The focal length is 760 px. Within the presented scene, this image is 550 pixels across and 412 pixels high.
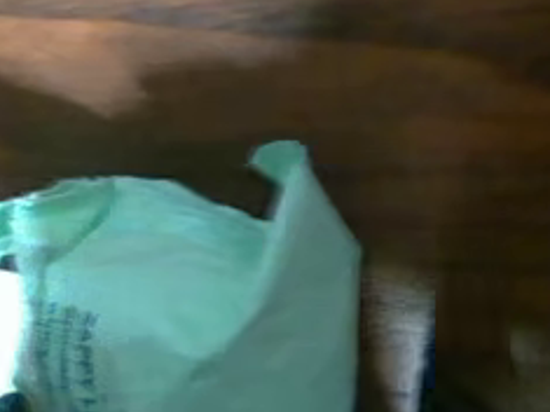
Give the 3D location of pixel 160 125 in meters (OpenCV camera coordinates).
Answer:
(-0.016, -0.011, 0.104)

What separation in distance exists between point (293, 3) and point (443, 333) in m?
0.045

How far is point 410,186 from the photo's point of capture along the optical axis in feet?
0.307

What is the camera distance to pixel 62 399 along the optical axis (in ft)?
0.268

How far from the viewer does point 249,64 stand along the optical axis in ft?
0.317

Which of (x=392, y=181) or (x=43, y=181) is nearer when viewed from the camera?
(x=392, y=181)

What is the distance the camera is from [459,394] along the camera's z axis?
0.090 meters

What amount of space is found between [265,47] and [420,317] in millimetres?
39

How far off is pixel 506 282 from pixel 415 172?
1.7 cm

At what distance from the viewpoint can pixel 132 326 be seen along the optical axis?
80 mm

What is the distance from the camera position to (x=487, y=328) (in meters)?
0.095

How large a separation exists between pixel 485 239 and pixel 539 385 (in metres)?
0.019

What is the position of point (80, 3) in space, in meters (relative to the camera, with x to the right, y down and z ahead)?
(-0.027, -0.028, 0.104)

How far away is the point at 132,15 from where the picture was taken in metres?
0.101

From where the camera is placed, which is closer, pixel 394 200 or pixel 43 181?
pixel 394 200

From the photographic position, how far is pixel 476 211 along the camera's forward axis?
0.300 feet

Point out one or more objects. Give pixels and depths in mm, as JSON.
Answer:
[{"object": "packet", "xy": [165, 361], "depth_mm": 79}]
